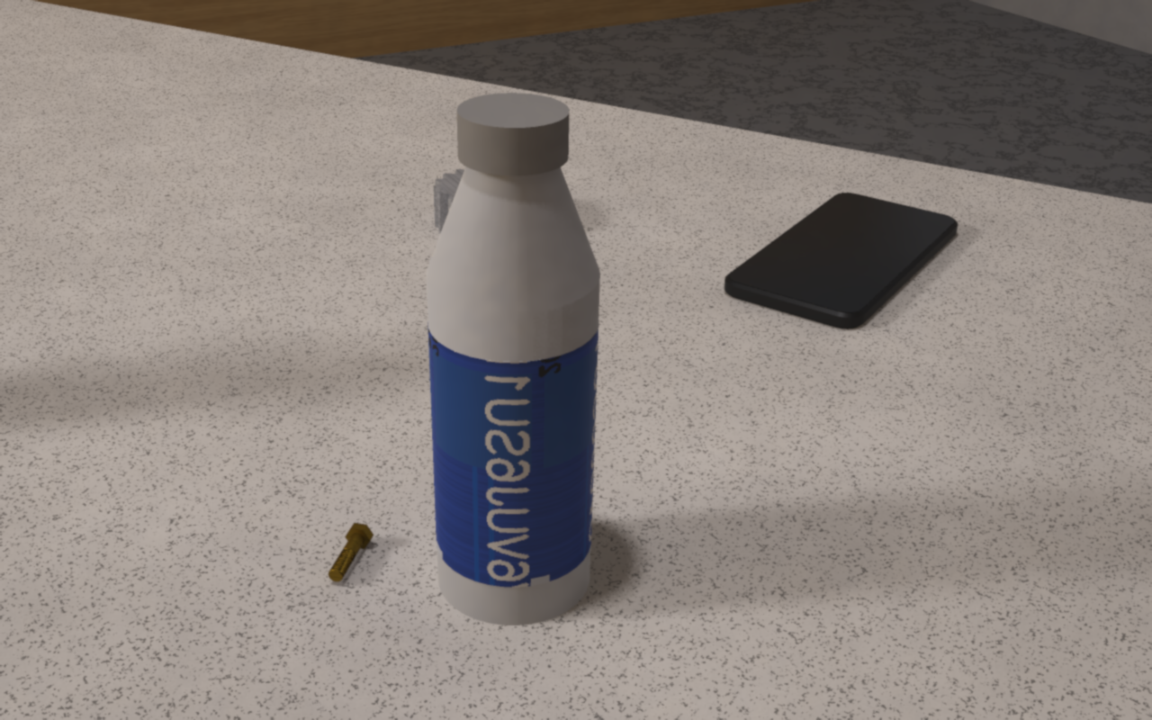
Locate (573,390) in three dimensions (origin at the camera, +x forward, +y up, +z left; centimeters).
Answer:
(36.0, -0.9, 0.1)

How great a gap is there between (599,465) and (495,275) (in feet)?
0.489

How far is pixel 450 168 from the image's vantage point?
0.740m

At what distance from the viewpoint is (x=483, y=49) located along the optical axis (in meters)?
3.649

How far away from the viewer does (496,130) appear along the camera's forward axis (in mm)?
326

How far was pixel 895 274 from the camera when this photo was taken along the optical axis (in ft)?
1.983

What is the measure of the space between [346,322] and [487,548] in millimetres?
216

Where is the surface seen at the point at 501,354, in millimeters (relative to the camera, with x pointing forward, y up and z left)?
(346, 2, 20)

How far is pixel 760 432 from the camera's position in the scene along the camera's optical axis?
49.3cm

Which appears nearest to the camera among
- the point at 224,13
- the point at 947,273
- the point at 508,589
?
the point at 508,589

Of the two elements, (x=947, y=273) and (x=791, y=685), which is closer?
(x=791, y=685)

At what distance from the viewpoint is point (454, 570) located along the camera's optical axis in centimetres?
39.0

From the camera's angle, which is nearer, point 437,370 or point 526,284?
point 526,284

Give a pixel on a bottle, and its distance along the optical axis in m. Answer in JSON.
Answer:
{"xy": [513, 369], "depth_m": 0.348}

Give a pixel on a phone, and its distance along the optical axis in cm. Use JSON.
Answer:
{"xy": [841, 259], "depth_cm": 61.9}

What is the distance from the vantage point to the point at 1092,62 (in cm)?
367.5

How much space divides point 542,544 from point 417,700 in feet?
0.188

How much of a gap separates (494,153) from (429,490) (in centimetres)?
16.3

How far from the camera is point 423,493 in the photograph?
0.452 meters
